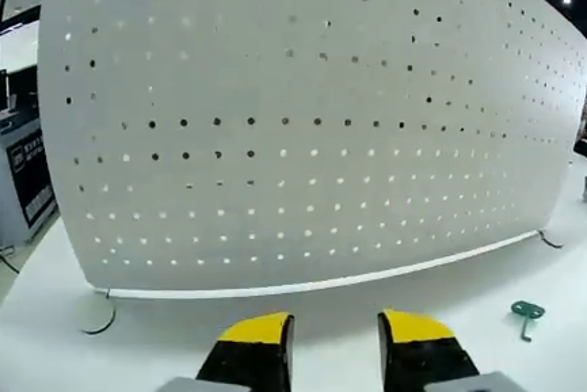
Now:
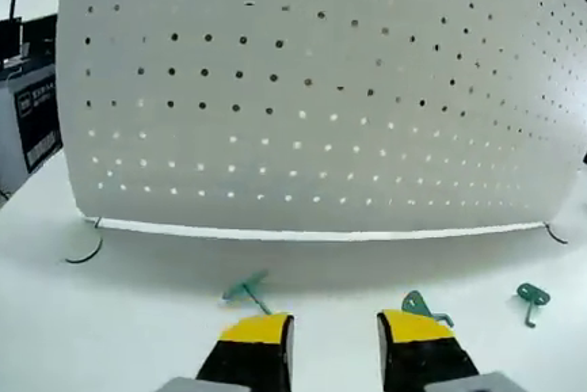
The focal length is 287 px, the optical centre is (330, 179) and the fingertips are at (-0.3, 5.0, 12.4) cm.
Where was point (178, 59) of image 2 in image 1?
[157, 112]
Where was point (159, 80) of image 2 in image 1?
[141, 134]
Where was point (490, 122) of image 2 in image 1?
[472, 132]
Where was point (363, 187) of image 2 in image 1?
[353, 215]
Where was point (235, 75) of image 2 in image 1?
[213, 122]
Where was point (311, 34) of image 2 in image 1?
[281, 74]
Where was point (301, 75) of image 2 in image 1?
[278, 116]
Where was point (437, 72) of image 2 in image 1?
[412, 91]
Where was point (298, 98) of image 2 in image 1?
[278, 143]
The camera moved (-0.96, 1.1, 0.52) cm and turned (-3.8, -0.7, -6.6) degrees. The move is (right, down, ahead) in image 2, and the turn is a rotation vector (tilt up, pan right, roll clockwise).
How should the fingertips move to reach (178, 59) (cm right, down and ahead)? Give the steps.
Match in image 1: (157, 112)
Lens distortion: too large to triangulate
Depth by eye ≈ 17.2 cm
Right of the camera ≈ -11.0 cm
Down from the camera ≈ -8.7 cm
Offset = (right, down, depth) − fingertips = (-11.0, -8.7, 17.2) − (-0.3, 5.0, 12.4) = (-10.7, -13.7, 4.8) cm
Between the fingers? no
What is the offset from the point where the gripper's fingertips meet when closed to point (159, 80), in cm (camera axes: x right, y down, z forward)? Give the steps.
Match in image 1: (141, 134)
Lens distortion: too large to triangulate
Depth by eye ≈ 17.5 cm
Right of the camera ≈ -12.6 cm
Down from the camera ≈ -7.3 cm
Offset = (right, down, depth) − fingertips = (-12.6, -7.3, 17.5) − (-0.3, 5.0, 12.4) = (-12.3, -12.3, 5.1) cm
Between the fingers? no
